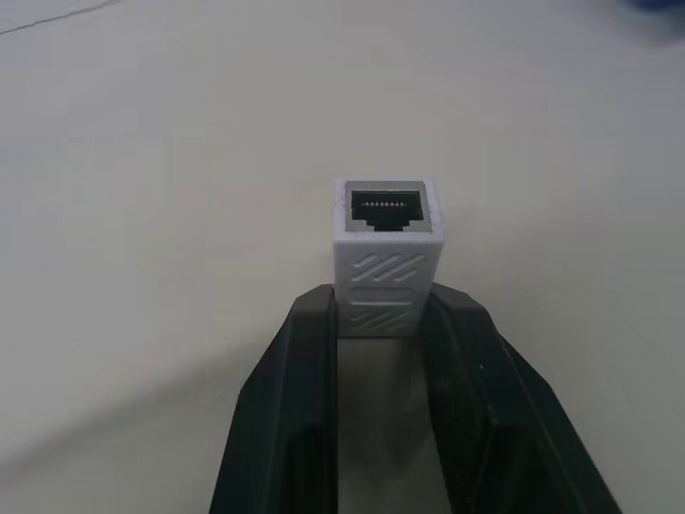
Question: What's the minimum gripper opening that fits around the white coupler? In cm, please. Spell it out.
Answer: Two centimetres.

